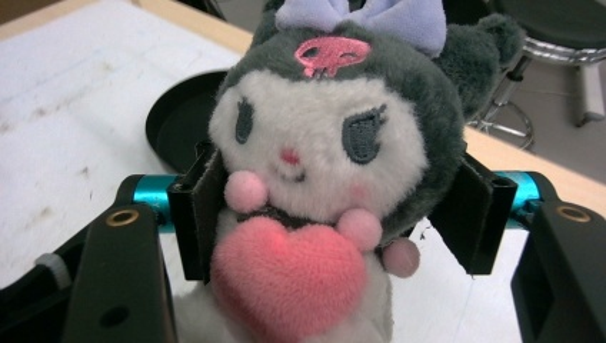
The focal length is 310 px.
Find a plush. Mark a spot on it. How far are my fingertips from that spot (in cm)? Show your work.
Where the fingertips would meet: pixel (327, 189), depth ≈ 11.2 cm
Plush: pixel (356, 86), depth ≈ 7.8 cm
Ahead = object depth − fingertip depth = 7.8 − 11.2 = -3.4 cm
Right of the fingertips ≈ 0.5 cm
Down from the fingertips ≈ -2.8 cm
Straight-line distance = √(ahead² + right² + down²) = √((-3.4)² + 0.5² + (-2.8)²) = 4.4 cm
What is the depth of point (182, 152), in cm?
33.6
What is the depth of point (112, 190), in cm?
30.6
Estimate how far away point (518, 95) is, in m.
1.40
